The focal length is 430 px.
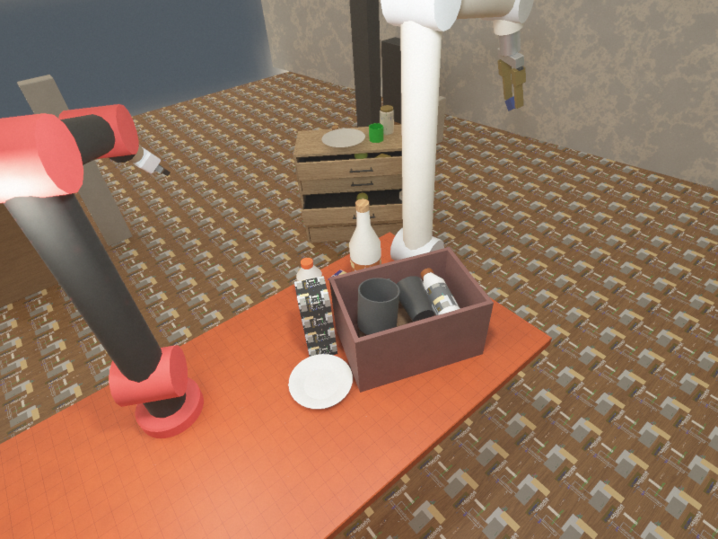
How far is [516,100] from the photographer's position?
4.068ft

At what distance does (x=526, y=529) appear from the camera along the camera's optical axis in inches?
57.86

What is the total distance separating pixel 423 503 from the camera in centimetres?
155.1

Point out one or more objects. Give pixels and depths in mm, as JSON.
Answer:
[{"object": "plate", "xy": [320, 381], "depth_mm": 964}, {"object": "box", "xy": [316, 316], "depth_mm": 925}, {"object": "mug", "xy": [377, 312], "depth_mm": 861}, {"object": "bottle", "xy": [438, 293], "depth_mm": 939}]

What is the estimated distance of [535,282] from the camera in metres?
2.365

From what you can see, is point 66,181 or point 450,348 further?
point 450,348

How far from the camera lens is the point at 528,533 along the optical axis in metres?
1.461

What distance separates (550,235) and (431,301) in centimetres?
202.1

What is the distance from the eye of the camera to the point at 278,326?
1.100 meters

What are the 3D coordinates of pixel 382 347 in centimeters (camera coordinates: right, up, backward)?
(4.8, -15.6, -86.5)

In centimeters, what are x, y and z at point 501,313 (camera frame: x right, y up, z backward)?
(36.0, -11.0, -109.1)

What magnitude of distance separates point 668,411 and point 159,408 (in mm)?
1912

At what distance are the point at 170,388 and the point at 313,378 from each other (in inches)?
11.77

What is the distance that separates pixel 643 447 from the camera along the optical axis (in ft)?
5.427

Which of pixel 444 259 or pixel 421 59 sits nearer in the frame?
pixel 421 59

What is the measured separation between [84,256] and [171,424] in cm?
41.3

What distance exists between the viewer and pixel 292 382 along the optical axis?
95.3 cm

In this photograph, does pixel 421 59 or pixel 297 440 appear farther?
pixel 297 440
